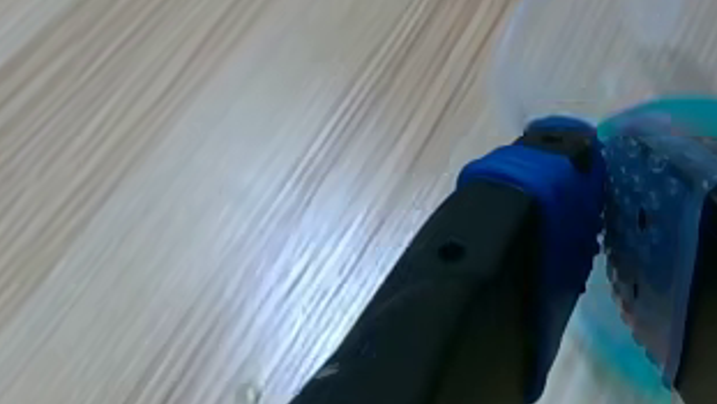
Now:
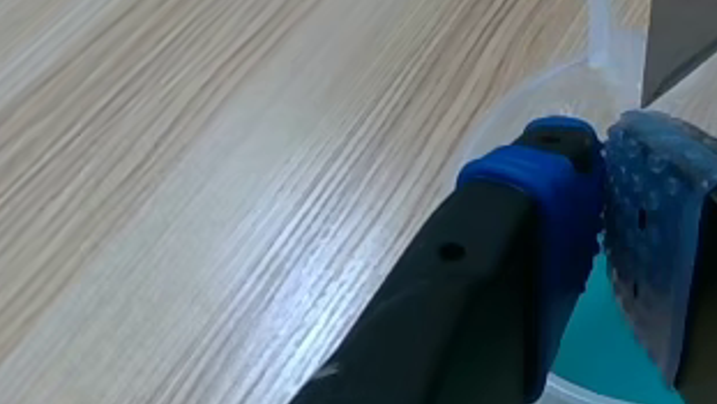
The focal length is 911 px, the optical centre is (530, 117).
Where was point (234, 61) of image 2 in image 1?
out of view
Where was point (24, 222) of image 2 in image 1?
[59, 145]
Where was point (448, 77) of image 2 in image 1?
[461, 0]
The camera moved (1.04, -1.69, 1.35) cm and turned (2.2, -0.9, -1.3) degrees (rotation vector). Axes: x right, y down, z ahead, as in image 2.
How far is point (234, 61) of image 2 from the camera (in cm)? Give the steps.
Same point in image 1: out of view, so can't triangulate
Estimated depth ≈ 34.0 cm
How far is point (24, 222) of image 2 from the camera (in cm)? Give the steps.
Same point in image 1: (59, 145)
Lens distortion: small
Corrected for the turn = (59, 145) rotated by (-2.2, 0.9, 1.3) degrees = (75, 169)
Disparity in y = 169 − 222 = -53 px
Pixels from centre = 169 − 117 = 52 px
Depth = (focal length × move down − pixels from centre × move ahead) ÷ disparity = (911 × (-1.69) − 52 × 1.35) ÷ (-53) = (-1539.59 − 70.2) ÷ (-53) = -1609.79 ÷ (-53) = 30.4 cm
